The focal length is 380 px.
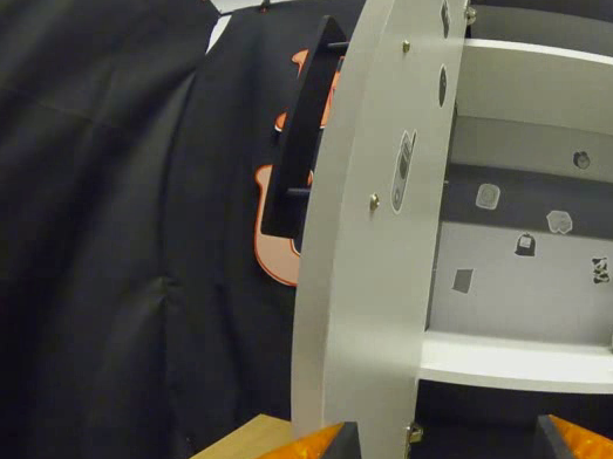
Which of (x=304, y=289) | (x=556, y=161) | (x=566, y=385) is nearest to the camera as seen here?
(x=304, y=289)

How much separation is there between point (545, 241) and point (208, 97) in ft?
2.960

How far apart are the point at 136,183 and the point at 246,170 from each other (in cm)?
28.8

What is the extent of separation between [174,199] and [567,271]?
878 mm

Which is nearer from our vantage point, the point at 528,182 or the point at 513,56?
the point at 513,56

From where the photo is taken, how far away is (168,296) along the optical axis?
0.892 m

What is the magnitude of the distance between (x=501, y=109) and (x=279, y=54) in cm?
65.7

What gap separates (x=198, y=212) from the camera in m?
0.919

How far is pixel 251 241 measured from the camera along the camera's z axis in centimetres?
88.7

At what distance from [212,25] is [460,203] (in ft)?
3.355

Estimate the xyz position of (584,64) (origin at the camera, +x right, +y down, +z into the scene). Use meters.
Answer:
(0.317, -0.252, 0.332)

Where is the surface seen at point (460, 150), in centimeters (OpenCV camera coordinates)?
(24.4, -15.3, 56.9)

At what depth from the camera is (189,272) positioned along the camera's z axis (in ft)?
2.969

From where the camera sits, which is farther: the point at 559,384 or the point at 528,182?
the point at 528,182

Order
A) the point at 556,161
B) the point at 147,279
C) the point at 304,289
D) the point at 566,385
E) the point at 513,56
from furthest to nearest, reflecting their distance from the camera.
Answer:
the point at 147,279, the point at 556,161, the point at 513,56, the point at 566,385, the point at 304,289

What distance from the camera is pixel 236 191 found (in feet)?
2.998

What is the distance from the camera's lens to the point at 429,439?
46.0 cm

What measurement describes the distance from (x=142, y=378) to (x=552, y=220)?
39.07 inches

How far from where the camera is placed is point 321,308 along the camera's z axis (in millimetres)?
140

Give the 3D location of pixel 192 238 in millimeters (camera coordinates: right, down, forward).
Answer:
(-289, 19, 912)

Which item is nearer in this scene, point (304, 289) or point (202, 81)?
point (304, 289)

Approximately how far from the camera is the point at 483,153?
0.552 m

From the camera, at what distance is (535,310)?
19.73 inches
